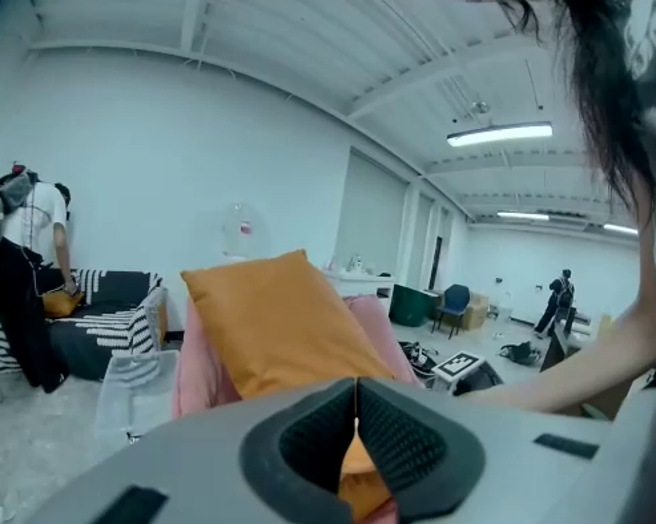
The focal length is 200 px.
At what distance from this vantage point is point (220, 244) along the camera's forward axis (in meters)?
1.768

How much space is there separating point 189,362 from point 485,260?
5789 mm

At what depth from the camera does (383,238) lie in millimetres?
3216

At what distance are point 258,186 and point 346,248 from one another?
1.369 meters

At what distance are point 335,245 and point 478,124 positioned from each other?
7.483 feet

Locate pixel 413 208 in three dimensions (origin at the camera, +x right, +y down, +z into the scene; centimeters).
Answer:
(153.3, -101.2, 341.1)

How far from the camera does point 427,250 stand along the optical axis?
13.150 feet

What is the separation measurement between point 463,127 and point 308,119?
192.6 centimetres

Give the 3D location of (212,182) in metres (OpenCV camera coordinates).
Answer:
(-1.054, -0.724, 1.671)

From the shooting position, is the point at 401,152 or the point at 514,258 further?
the point at 514,258

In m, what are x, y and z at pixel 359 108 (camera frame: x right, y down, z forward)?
(0.322, -1.784, 2.004)

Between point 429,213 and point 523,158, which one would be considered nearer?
point 523,158

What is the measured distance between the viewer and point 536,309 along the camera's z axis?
3121mm

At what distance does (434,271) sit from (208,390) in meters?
4.868

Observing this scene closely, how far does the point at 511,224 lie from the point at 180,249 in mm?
6120

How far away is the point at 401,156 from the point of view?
2.821m

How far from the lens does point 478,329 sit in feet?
9.786

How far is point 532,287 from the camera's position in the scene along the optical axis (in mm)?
3235

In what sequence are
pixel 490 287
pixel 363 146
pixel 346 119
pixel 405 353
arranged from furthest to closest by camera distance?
1. pixel 490 287
2. pixel 363 146
3. pixel 346 119
4. pixel 405 353

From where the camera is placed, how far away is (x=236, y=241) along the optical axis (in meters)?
1.729

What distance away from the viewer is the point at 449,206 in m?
4.101

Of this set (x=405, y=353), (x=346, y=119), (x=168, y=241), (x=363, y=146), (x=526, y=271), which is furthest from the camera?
(x=526, y=271)
